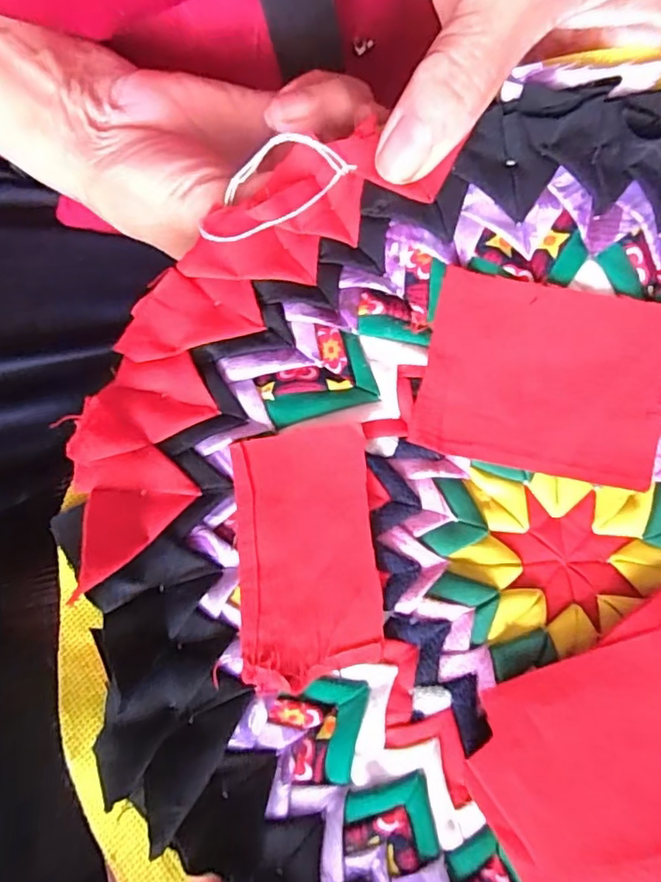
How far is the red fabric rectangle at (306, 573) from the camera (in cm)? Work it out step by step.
Edges: (294, 427), (306, 686)
Actual size ≈ 7.4 cm
Size in pixels = √((306 - 294)² + (686 - 427)²) = 259 px
Focal length ≈ 580 px
Depth = focal length × actual size / size in pixels = 580 × 7.4 / 259 = 16.6 cm
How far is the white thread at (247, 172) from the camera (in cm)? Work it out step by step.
Edges: (206, 240), (324, 143)
Actual size ≈ 4.9 cm
Size in pixels = √((324 - 206)² + (240 - 143)²) = 153 px
Depth = focal length × actual size / size in pixels = 580 × 4.9 / 153 = 18.6 cm
